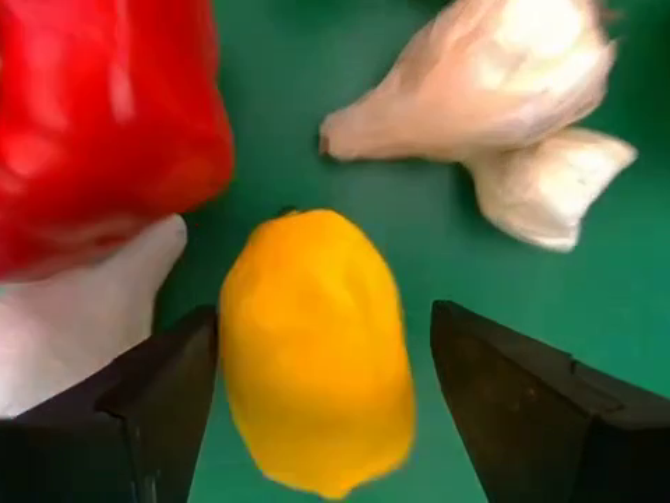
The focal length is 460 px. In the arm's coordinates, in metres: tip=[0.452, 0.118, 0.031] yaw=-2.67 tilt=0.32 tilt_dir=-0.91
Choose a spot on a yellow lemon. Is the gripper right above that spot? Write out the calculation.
Yellow lemon: pixel (316, 362)
Where the gripper would land: (316, 327)
Offset right in the image ≈ 0.000 m
Offset up in the image ≈ -0.003 m
Image right, in the arm's axes = (cos(yaw), sin(yaw)) = (cos(-2.67), sin(-2.67)) = (-0.891, -0.454)
Image up, in the arm's axes = (-sin(yaw), cos(yaw)) = (0.454, -0.891)
Move = offset right · image right + offset up · image up = 0.000 · (-0.891, -0.454) + (-0.003) · (0.454, -0.891) = (-0.001, 0.003) m
Goal = tip + move = (0.452, 0.118) + (-0.001, 0.003) = (0.451, 0.121) m
Distance to move = √((-0.001)² + 0.003²) = 0.003 m
Lined up (within 0.02 m)? 0.003 < 0.02, so yes
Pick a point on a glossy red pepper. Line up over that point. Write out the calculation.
Glossy red pepper: pixel (92, 154)
Where the gripper would land: (316, 327)
Offset right in the image ≈ -0.033 m
Offset up in the image ≈ 0.035 m
Image right, in the arm's axes = (cos(yaw), sin(yaw)) = (cos(-2.67), sin(-2.67)) = (-0.891, -0.454)
Image up, in the arm's axes = (-sin(yaw), cos(yaw)) = (0.454, -0.891)
Move = offset right · image right + offset up · image up = -0.033 · (-0.891, -0.454) + 0.035 · (0.454, -0.891) = (0.045, -0.016) m
Goal = tip + move = (0.452, 0.118) + (0.045, -0.016) = (0.497, 0.102) m
Distance to move = √(0.045² + (-0.016)²) = 0.048 m
Lined up before the move (within 0.02 m)? 0.048 ≥ 0.02, so no
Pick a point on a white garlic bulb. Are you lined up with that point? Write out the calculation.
White garlic bulb: pixel (542, 182)
Where the gripper would land: (316, 327)
Offset right in the image ≈ 0.053 m
Offset up in the image ≈ 0.035 m
Image right, in the arm's axes = (cos(yaw), sin(yaw)) = (cos(-2.67), sin(-2.67)) = (-0.891, -0.454)
Image up, in the arm's axes = (-sin(yaw), cos(yaw)) = (0.454, -0.891)
Move = offset right · image right + offset up · image up = 0.053 · (-0.891, -0.454) + 0.035 · (0.454, -0.891) = (-0.031, -0.055) m
Goal = tip + move = (0.452, 0.118) + (-0.031, -0.055) = (0.421, 0.063) m
Distance to move = √((-0.031)² + (-0.055)²) = 0.063 m
Lined up (within 0.02 m)? 0.063 ≥ 0.02, so no
